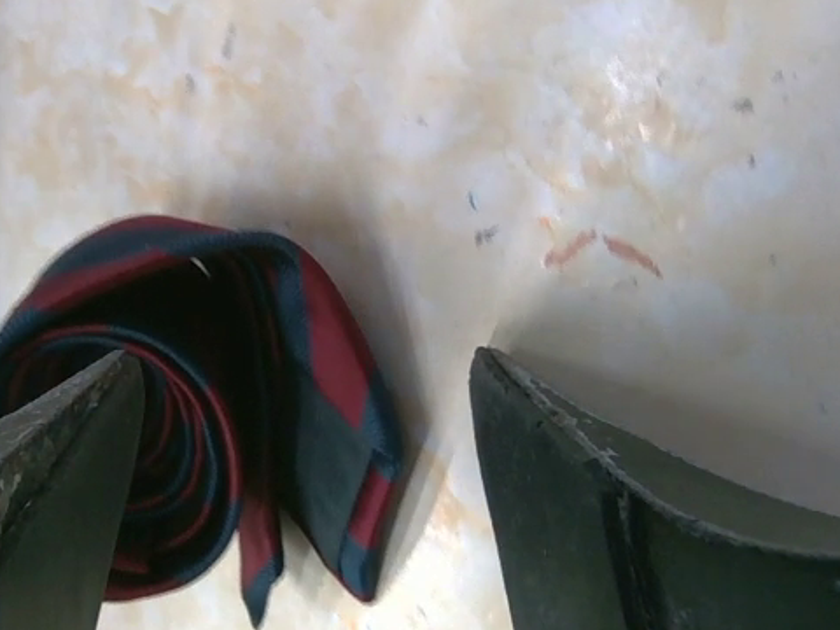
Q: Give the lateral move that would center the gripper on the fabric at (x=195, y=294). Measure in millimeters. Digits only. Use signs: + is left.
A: +31
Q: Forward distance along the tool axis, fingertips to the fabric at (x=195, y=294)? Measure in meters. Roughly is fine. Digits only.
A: 0.04
